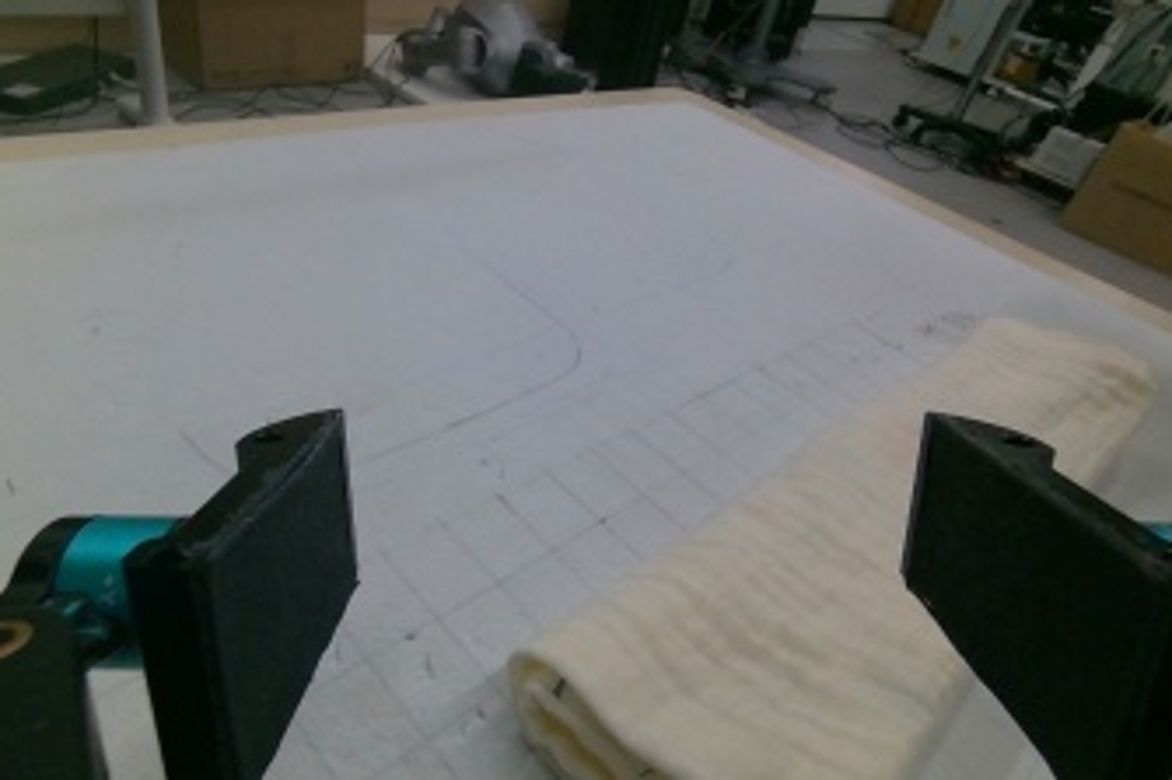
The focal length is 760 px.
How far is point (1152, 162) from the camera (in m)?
2.44
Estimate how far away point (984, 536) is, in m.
0.09
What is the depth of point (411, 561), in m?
0.20
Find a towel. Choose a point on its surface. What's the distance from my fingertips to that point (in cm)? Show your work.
Where the fingertips would meet: pixel (621, 470), depth ~ 11.4 cm
Towel: pixel (739, 701), depth ~ 16.0 cm
Ahead = object depth - fingertip depth = 16.0 - 11.4 = 4.6 cm
Right of the fingertips ~ 2.9 cm
Down from the fingertips ~ 5.2 cm
Total distance = sqrt(ahead**2 + right**2 + down**2) = sqrt(4.6**2 + 2.9**2 + 5.2**2) = 7.5 cm
